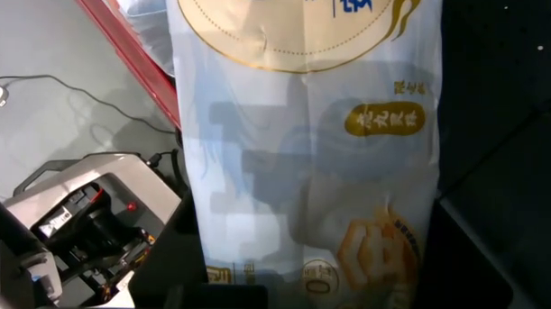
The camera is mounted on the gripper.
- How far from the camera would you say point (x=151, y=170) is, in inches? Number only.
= 40.6
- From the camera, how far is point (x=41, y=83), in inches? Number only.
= 47.0
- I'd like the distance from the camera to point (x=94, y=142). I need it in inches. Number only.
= 47.4
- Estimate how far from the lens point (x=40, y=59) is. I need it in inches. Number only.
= 47.1
